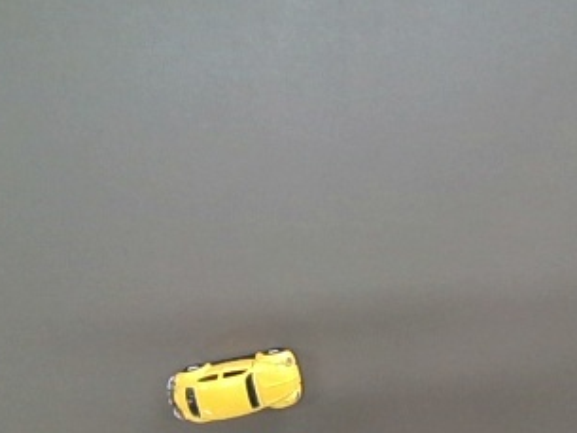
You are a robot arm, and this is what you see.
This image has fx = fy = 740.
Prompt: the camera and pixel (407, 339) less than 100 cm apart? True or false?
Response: True

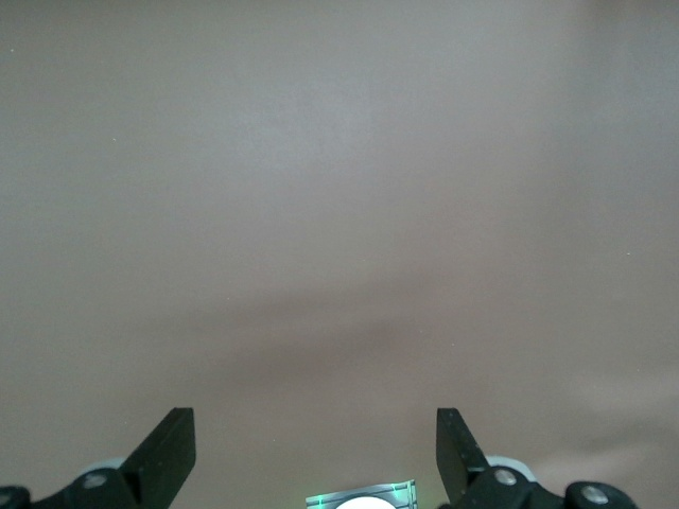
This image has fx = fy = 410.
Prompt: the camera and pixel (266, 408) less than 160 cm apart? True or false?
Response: True

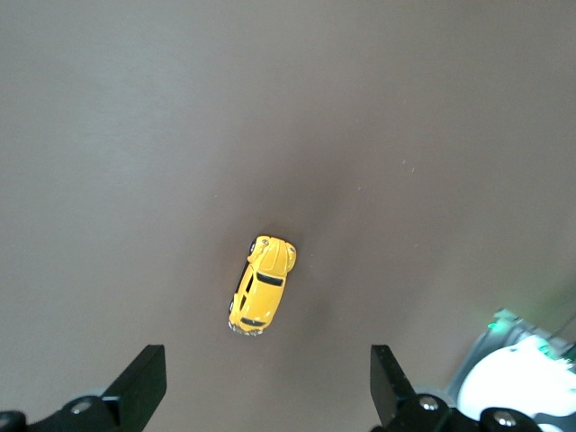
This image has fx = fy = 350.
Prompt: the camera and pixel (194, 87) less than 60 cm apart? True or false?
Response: True

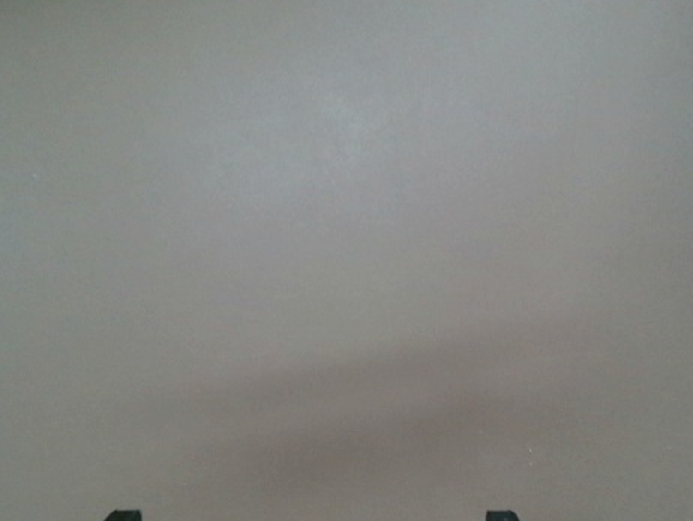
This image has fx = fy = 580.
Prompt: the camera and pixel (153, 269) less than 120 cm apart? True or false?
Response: True

